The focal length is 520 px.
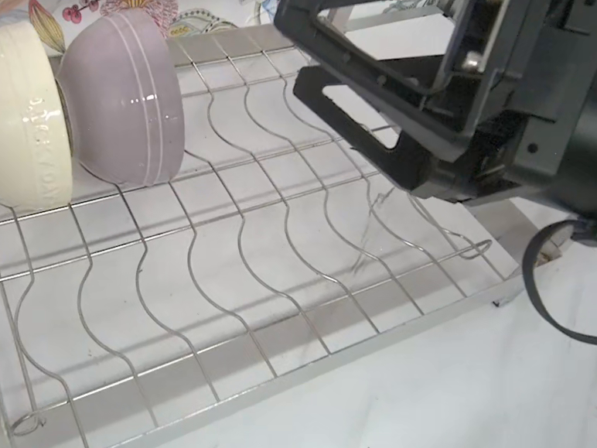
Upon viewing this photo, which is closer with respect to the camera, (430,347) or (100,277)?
(100,277)

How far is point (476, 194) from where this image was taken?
236 mm

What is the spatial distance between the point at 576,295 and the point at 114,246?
1.228 feet

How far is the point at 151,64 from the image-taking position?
0.302 meters

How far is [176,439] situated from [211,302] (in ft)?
0.307

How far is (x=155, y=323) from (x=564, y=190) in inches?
9.48

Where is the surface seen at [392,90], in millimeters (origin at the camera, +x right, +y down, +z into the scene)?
(28, -41, 187)

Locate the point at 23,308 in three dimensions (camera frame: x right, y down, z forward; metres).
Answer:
(-0.185, 0.054, 0.318)

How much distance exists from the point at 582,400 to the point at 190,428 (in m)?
0.282

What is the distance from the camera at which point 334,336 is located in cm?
39.2

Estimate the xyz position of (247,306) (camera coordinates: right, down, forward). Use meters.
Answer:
(-0.040, 0.055, 0.381)

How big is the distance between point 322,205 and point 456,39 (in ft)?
0.932

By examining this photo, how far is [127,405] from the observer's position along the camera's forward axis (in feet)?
1.014

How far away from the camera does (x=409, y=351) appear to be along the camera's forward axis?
1.334 feet

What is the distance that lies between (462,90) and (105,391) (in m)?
0.253

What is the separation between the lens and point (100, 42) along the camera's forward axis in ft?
0.985

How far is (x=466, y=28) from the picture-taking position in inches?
7.25

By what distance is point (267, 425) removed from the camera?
1.101 feet

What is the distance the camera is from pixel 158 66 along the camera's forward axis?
0.995 ft
